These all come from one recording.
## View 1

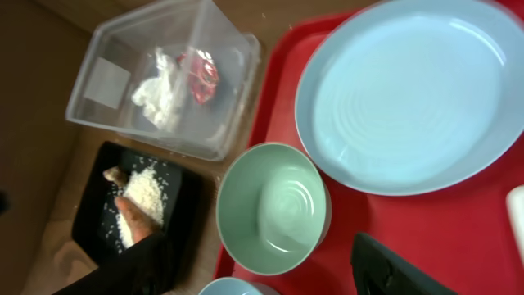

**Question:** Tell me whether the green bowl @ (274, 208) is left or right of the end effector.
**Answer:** To center on the green bowl @ (274, 208), the arm must translate right.

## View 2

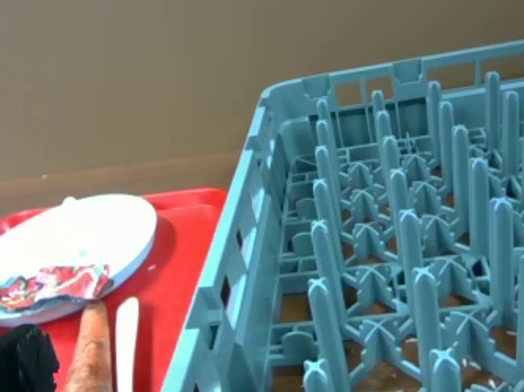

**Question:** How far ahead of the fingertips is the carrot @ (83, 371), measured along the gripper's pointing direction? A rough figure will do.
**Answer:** The fingertips would come level with the carrot @ (83, 371) after a forward move of 0.16 meters.

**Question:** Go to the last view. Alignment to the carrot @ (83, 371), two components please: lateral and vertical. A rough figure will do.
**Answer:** Lining the jaws up with the carrot @ (83, 371) requires a translation of 0.13 meters to the left and 0.18 meters down.

